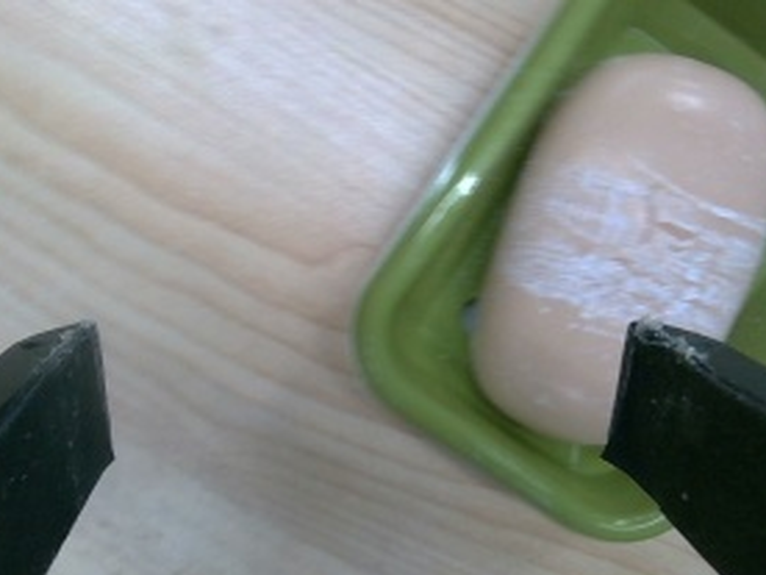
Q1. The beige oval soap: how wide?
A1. about 5.6 centimetres

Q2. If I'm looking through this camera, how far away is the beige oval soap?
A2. about 13.0 centimetres

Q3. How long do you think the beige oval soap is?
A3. about 8.7 centimetres

